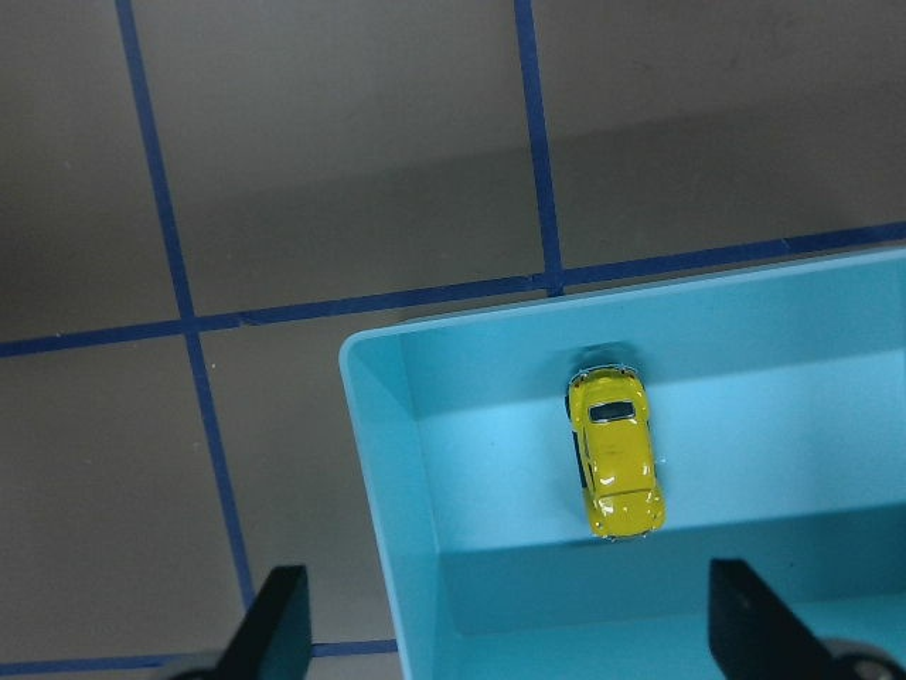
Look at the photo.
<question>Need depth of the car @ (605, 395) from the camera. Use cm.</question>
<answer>38.6</answer>
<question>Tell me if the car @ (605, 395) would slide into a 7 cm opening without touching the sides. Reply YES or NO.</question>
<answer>YES</answer>
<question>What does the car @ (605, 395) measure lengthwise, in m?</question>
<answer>0.108</answer>
